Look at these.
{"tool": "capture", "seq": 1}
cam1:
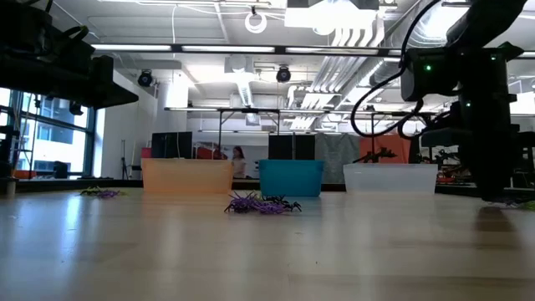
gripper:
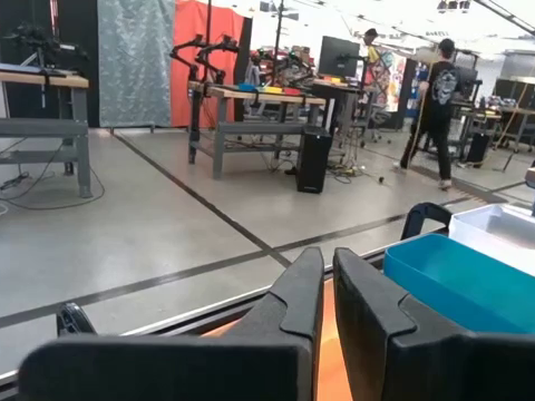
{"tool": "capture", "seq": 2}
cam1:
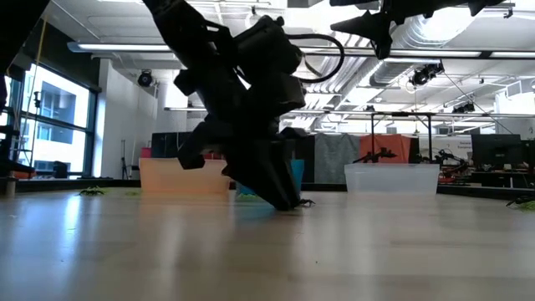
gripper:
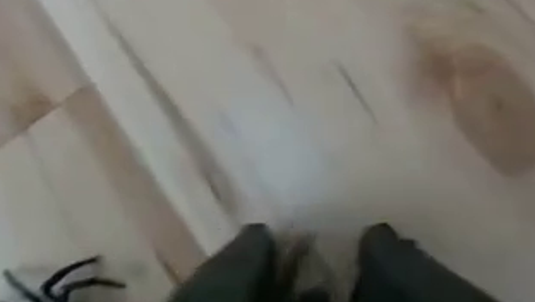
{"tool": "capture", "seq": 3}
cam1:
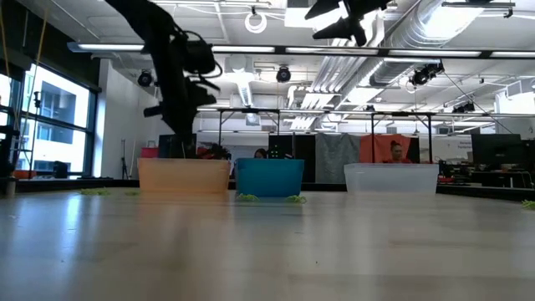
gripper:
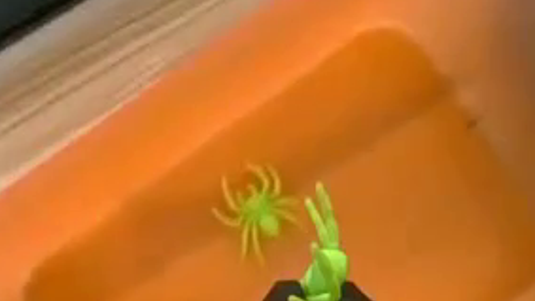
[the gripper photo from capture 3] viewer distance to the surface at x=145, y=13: 0.21 m
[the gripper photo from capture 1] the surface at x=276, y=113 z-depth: 4.45 m
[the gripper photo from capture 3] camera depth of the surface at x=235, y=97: 0.21 m
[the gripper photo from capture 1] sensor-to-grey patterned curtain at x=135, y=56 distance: 4.86 m
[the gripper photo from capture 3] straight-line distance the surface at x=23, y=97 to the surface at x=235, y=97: 0.07 m
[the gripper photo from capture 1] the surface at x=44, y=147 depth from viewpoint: 3.29 m
